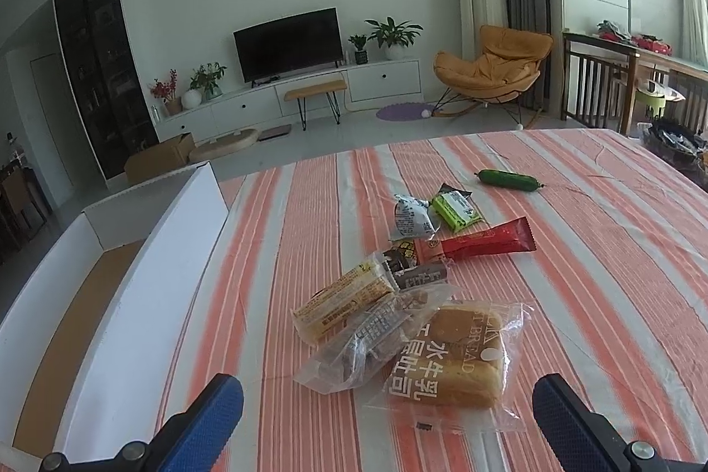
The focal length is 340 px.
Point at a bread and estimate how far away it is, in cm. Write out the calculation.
Pixel: (453, 365)
Edges: (402, 350), (504, 357)
Apparent size = √((504 - 402)² + (357 - 350)²) = 102 px
Actual size ≈ 7.3 cm
Depth = focal length × actual size / apparent size = 340 × 7.3 / 102 = 24.3 cm
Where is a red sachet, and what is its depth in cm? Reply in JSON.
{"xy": [512, 237], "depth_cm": 35.5}
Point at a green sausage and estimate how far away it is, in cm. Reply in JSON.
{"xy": [503, 179], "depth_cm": 47.7}
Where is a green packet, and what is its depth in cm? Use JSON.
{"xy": [450, 204], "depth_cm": 41.9}
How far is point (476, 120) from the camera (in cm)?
212.9
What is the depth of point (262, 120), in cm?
251.9
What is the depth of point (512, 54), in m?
1.943
